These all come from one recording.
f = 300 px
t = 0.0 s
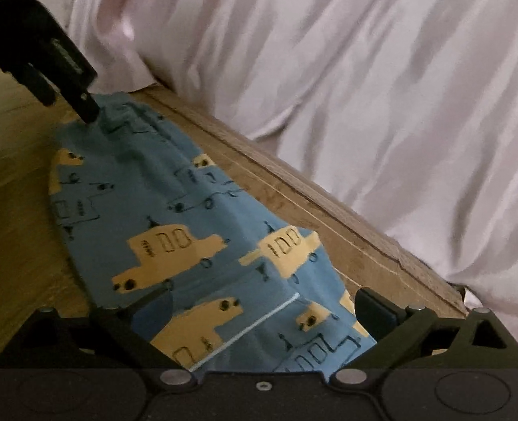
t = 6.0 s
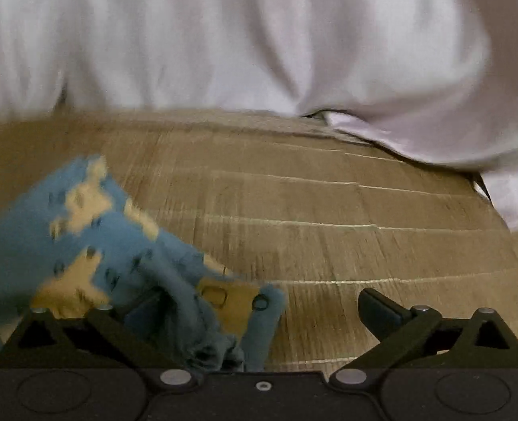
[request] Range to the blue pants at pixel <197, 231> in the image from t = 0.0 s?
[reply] 23.1cm or so.
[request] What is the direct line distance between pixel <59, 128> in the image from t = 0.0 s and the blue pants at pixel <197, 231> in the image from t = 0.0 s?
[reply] It comes to 17.9cm.
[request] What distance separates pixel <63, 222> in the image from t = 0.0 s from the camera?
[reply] 17.7cm.
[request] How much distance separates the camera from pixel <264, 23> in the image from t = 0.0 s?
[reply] Roughly 37.4cm.
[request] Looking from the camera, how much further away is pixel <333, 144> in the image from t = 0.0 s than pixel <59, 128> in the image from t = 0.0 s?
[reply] 16.3cm.
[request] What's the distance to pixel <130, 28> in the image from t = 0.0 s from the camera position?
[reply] Approximately 40.3cm.
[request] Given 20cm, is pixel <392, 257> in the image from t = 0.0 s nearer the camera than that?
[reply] no
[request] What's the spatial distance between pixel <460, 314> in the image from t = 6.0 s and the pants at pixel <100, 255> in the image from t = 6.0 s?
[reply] About 27.2cm, straight-line.
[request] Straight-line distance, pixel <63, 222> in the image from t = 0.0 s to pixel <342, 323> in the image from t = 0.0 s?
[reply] ~22.4cm
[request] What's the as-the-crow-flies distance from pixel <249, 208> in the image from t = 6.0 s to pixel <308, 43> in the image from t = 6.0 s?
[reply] About 23.5cm.
